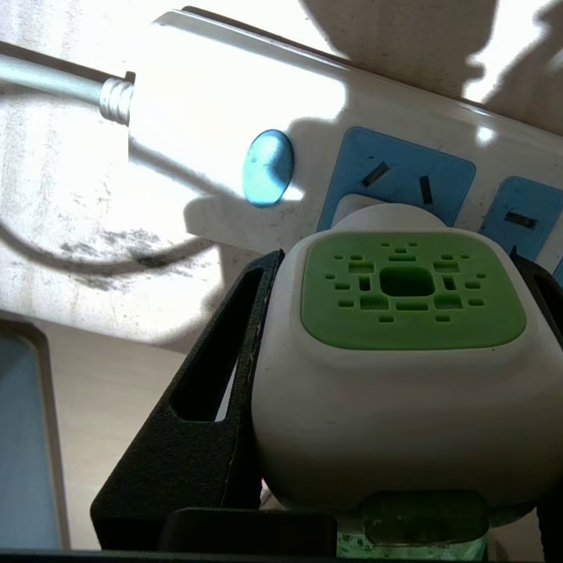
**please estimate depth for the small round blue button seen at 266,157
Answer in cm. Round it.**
13 cm

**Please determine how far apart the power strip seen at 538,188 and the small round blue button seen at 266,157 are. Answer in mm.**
70 mm

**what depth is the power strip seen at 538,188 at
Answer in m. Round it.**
0.13 m

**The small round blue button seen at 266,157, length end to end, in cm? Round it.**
2 cm

